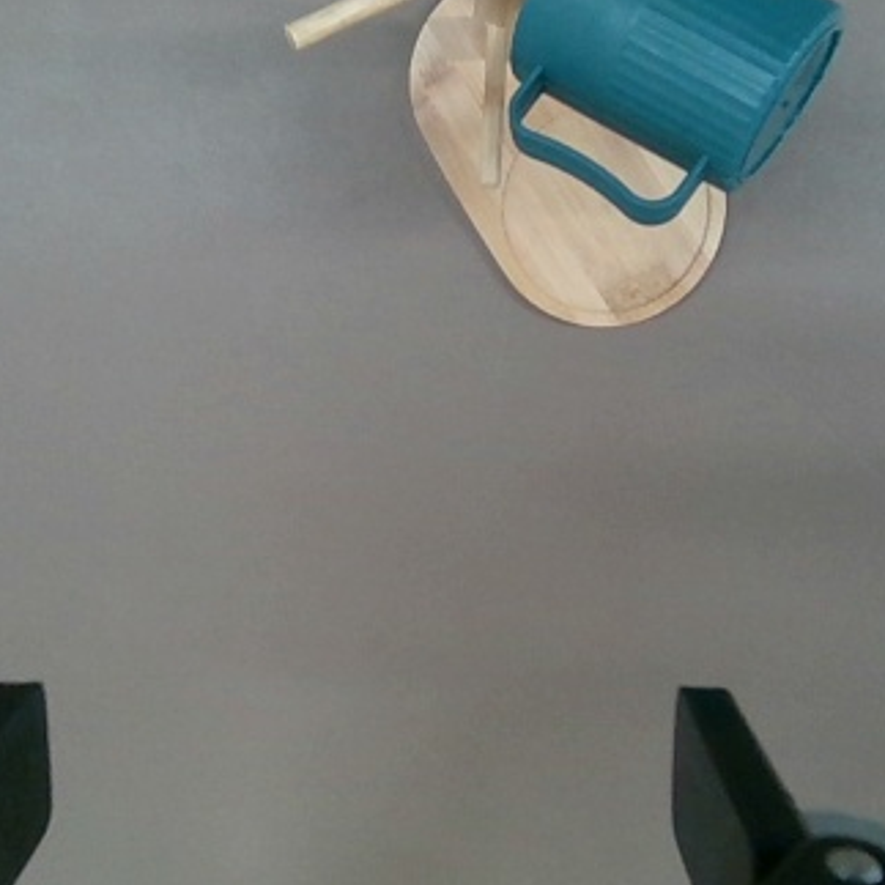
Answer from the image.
- Tell me the gap between the fingertips and the cup at [653, 28]. (in m) Roughly is fine.
- ~0.28m
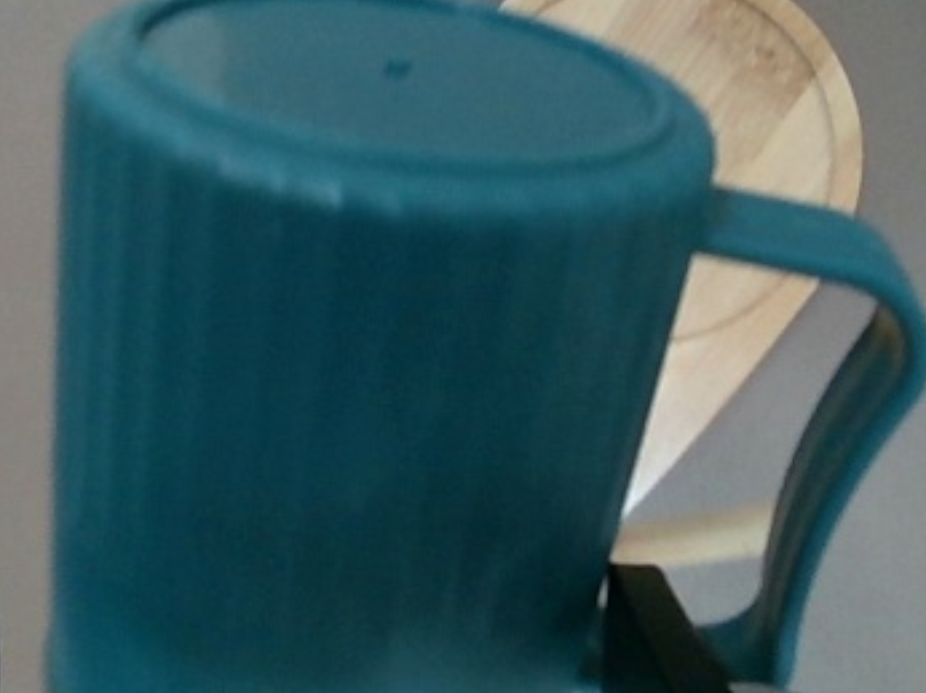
- Tell me the gap between the fingertips and the cup at [389, 228]. (in m) Roughly is fine.
- ~0.09m
